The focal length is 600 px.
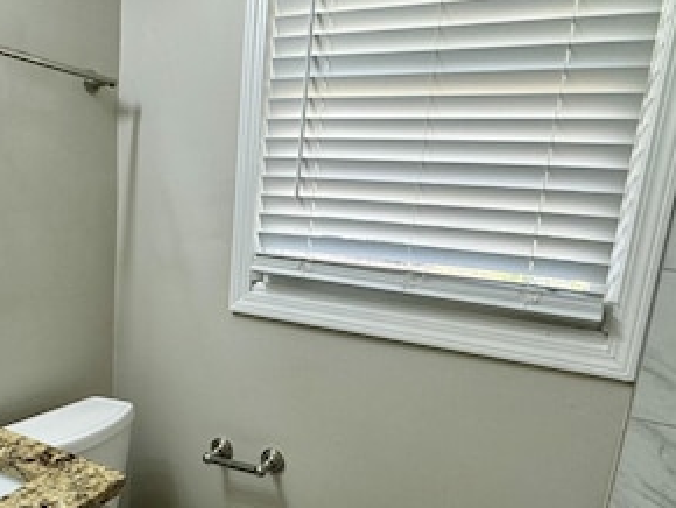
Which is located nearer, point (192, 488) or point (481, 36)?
point (481, 36)

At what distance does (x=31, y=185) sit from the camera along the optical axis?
4.74ft

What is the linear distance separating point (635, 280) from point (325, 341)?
68 cm

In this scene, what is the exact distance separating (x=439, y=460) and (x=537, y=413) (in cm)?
25

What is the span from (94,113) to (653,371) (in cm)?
147

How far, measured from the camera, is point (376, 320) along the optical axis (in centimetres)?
150

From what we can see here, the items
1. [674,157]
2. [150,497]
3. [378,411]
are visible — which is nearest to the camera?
[674,157]

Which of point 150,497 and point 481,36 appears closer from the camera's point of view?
point 481,36

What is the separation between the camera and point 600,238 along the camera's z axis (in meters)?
1.38

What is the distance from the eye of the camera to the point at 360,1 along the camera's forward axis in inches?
58.8

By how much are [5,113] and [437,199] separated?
40.7 inches

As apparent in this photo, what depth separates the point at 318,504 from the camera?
159 cm

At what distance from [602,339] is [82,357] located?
1.35 m

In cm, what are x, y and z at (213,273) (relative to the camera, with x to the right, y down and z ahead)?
(-36, 6, 166)

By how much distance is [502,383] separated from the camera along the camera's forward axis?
142 centimetres

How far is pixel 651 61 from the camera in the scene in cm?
132

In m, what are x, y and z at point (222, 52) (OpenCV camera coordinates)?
(-0.31, -0.51, 1.60)

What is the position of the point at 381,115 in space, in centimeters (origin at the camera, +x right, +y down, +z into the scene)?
(8, -32, 150)

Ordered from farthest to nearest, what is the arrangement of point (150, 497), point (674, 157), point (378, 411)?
point (150, 497)
point (378, 411)
point (674, 157)

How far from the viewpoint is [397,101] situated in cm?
149

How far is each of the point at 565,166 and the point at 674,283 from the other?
1.02ft

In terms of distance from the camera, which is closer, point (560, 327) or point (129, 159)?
point (560, 327)

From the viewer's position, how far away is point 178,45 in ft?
5.40
